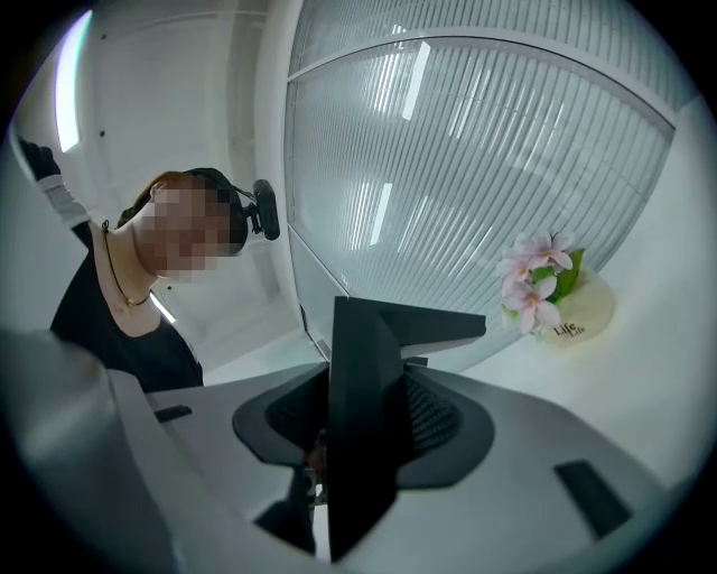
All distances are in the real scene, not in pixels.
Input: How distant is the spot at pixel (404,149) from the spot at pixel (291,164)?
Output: 95.5 cm.
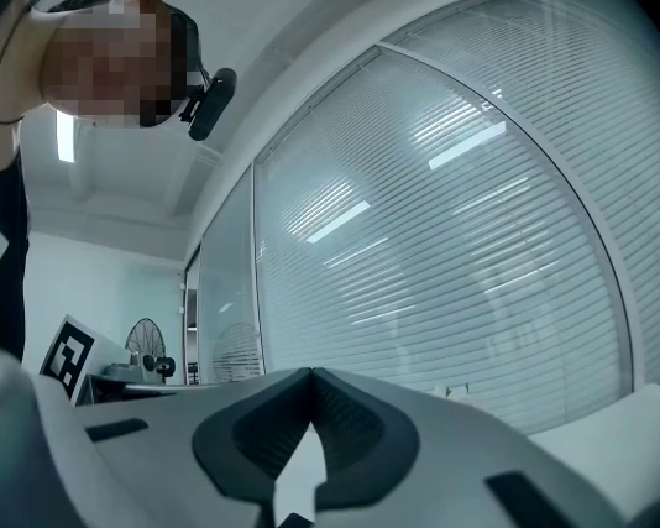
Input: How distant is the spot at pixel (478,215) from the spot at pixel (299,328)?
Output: 61.4 cm.
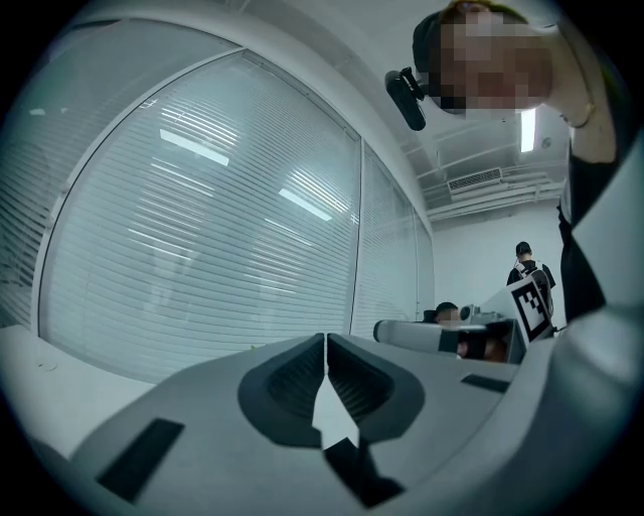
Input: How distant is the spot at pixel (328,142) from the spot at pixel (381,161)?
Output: 66.9 cm.
